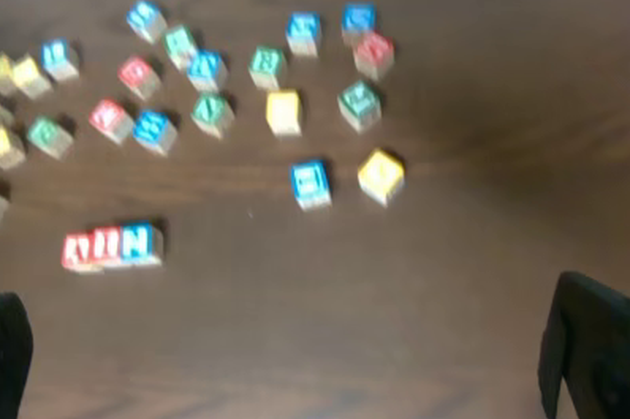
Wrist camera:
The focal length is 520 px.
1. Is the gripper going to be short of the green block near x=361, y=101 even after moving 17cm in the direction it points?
Yes.
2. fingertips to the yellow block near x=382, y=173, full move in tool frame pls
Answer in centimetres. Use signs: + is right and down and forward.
[9.1, 14.3, 33.2]
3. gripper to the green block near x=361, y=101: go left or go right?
right
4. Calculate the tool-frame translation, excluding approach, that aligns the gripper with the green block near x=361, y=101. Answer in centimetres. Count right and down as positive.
[7.8, 9.8]
